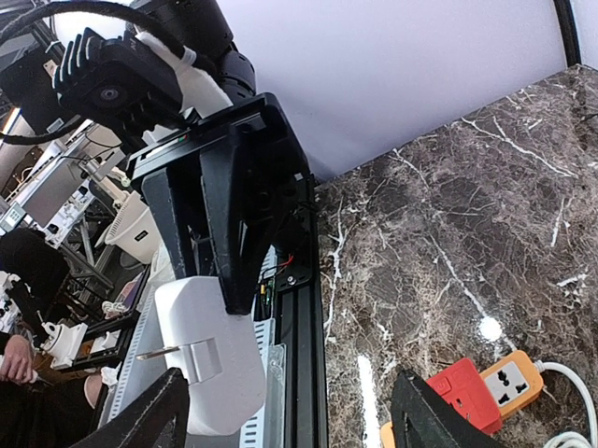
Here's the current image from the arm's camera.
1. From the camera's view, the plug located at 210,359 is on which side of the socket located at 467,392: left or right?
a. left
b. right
a. left
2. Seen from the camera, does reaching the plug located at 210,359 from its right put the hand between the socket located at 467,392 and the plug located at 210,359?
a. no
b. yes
b. yes
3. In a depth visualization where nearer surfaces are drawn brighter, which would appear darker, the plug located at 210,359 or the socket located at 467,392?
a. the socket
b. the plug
a. the socket
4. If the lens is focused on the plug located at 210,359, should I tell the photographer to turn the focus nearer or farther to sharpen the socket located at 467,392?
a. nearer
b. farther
b. farther
